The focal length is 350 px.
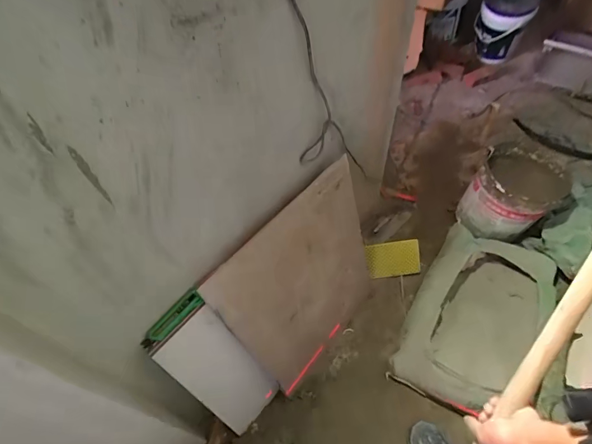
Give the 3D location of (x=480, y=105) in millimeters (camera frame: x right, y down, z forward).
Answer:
(1114, -705, 2100)

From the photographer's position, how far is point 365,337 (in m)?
1.29

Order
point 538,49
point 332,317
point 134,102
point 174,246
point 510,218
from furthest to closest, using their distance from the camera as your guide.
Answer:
point 538,49
point 510,218
point 332,317
point 174,246
point 134,102

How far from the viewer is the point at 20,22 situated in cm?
32.1

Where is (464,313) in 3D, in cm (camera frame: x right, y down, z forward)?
(61.1, 33.1, 125.8)

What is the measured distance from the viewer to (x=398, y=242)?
1.42 metres

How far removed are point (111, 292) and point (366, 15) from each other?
2.757ft

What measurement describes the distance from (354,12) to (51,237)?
30.01 inches

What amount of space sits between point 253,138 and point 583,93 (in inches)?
93.32

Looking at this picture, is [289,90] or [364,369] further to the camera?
[364,369]

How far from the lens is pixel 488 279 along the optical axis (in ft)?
4.35

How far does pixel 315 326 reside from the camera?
112.5 centimetres

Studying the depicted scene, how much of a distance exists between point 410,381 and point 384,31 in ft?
3.52

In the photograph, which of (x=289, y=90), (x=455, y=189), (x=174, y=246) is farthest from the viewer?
(x=455, y=189)

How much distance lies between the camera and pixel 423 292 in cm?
125.9

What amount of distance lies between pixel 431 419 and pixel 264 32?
1.19 m

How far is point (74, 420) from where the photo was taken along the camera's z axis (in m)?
0.53

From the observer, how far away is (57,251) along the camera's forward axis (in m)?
0.48

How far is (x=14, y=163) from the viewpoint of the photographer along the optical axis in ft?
1.27

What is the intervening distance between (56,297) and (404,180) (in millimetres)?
1574

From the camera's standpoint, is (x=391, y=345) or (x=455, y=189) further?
(x=455, y=189)

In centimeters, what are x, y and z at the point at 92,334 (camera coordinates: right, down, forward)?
(-34.4, 18.9, 58.7)
